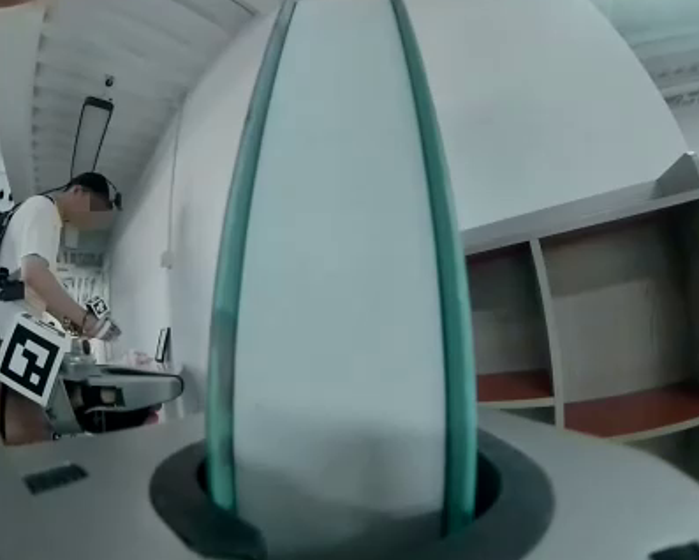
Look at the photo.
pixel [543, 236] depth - 288 millimetres
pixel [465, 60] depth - 447 millimetres
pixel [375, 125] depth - 76 millimetres
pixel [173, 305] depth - 1293 millimetres
